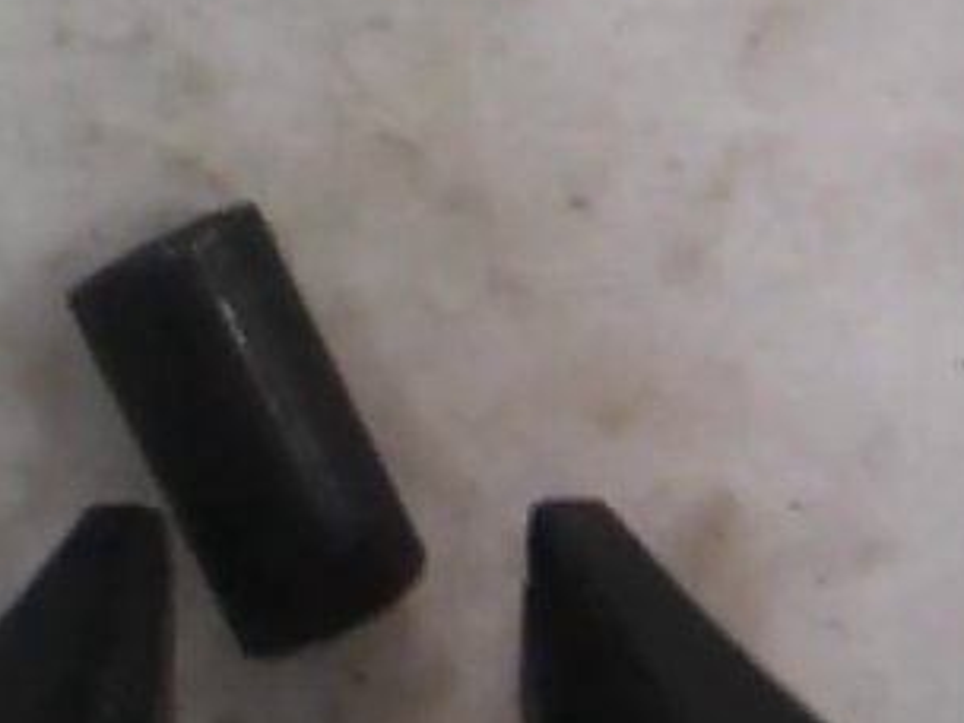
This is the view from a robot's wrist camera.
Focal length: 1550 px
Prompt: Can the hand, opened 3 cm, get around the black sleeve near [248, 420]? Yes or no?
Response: Yes.

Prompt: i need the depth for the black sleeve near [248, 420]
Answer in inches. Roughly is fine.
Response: 5 in.

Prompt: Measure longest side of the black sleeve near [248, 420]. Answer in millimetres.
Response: 35 mm.

